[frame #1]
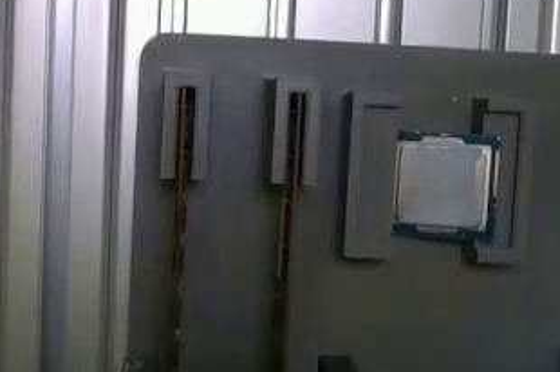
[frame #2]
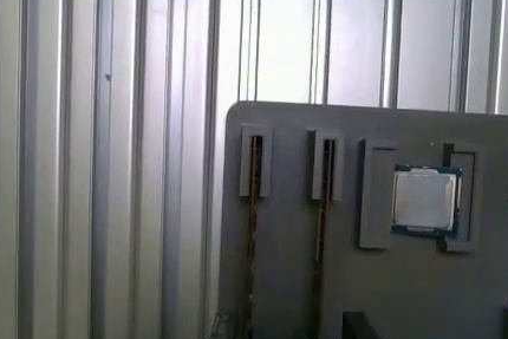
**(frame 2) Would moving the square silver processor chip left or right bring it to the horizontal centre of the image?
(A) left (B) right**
A

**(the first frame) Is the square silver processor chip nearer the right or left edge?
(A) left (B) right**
B

